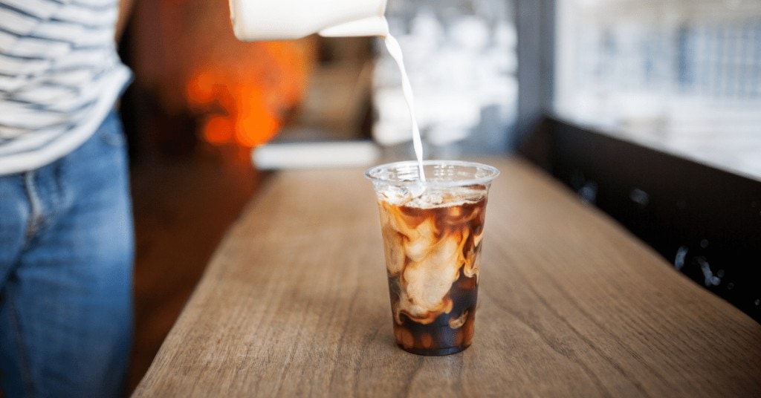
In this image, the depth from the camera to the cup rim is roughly 707 millimetres.
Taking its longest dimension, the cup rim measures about 95 millimetres.
